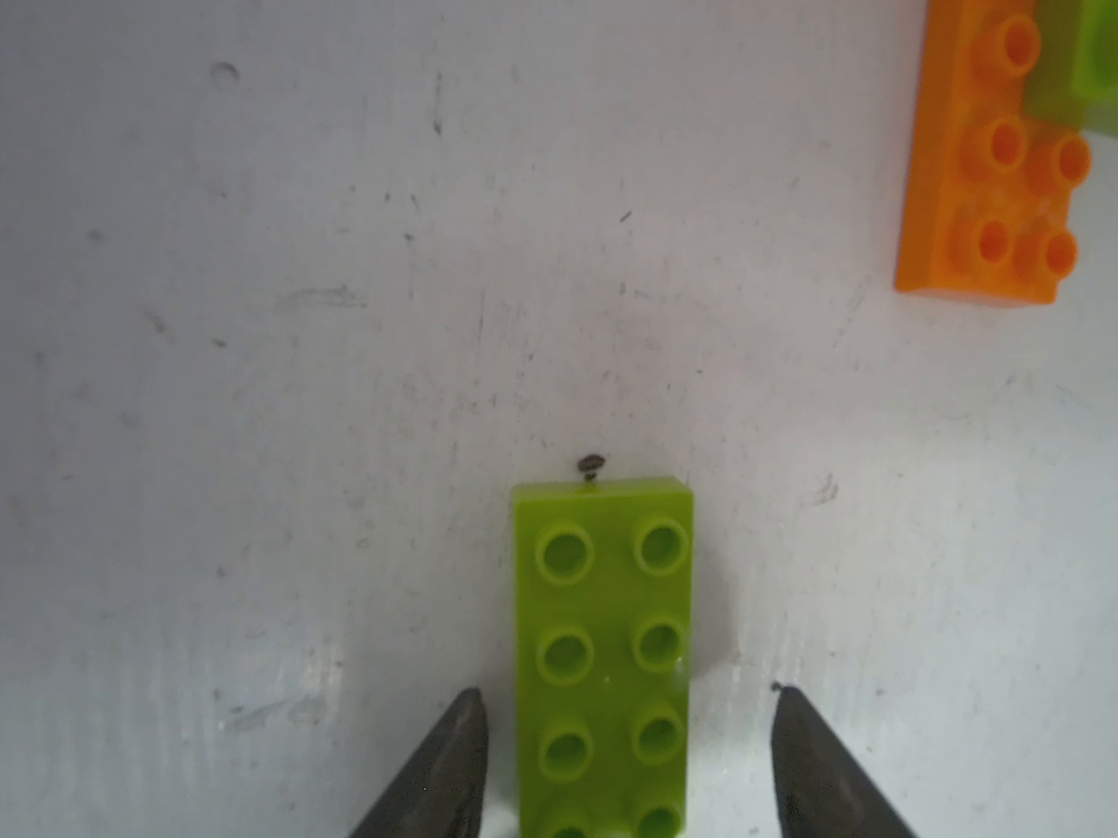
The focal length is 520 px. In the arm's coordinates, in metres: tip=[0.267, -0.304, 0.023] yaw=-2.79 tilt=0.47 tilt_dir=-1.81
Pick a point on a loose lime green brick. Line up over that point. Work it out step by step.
Loose lime green brick: pixel (602, 656)
Spot straight below the gripper: (596, 694)
Gap right in the picture ≈ -0.001 m
Gap up in the picture ≈ 0.012 m
Picture right, in the arm's axes = (cos(yaw), sin(yaw)) = (cos(-2.79), sin(-2.79)) = (-0.939, -0.344)
Picture up, in the arm's axes = (-sin(yaw), cos(yaw)) = (0.344, -0.939)
Move = gap right × picture right + gap up × picture up = -0.001 × (-0.939, -0.344) + 0.012 × (0.344, -0.939) = (0.005, -0.011) m
New position = tip + move = (0.267, -0.304) + (0.005, -0.011) = (0.272, -0.315) m
Distance to move = √(0.005² + (-0.011)²) = 0.012 m
Lined up to begin with (within 0.02 m)? 0.012 < 0.02, so yes
